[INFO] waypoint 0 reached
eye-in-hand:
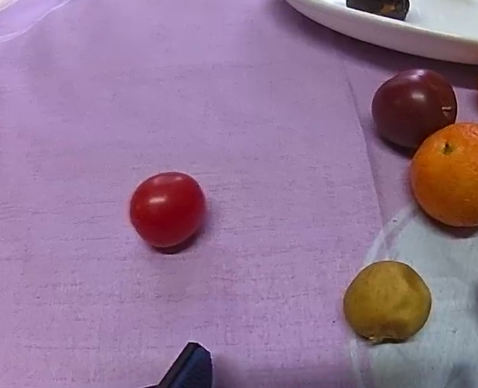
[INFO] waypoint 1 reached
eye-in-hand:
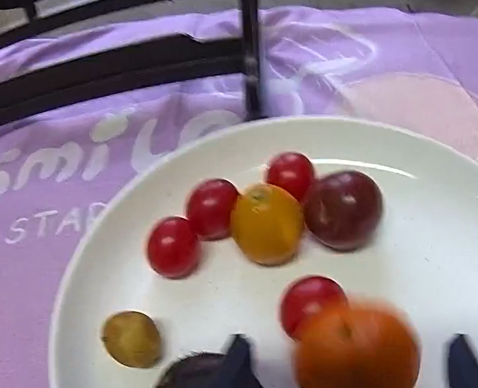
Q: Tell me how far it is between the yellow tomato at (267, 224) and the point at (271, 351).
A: 6.0 centimetres.
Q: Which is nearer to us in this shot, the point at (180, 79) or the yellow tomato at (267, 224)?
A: The yellow tomato at (267, 224).
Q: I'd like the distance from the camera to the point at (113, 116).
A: 32.9 centimetres.
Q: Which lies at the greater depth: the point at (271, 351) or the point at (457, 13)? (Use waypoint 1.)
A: The point at (457, 13).
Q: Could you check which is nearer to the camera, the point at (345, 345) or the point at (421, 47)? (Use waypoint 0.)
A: The point at (345, 345).
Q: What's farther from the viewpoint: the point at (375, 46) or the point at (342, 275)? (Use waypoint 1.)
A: The point at (375, 46).
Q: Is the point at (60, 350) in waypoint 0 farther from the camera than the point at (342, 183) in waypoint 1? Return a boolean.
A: False
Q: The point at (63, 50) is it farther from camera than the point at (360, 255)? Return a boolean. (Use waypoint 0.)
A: True
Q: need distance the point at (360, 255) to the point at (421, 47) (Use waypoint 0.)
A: 13.0 centimetres.
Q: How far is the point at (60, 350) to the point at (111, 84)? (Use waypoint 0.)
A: 16.5 centimetres.
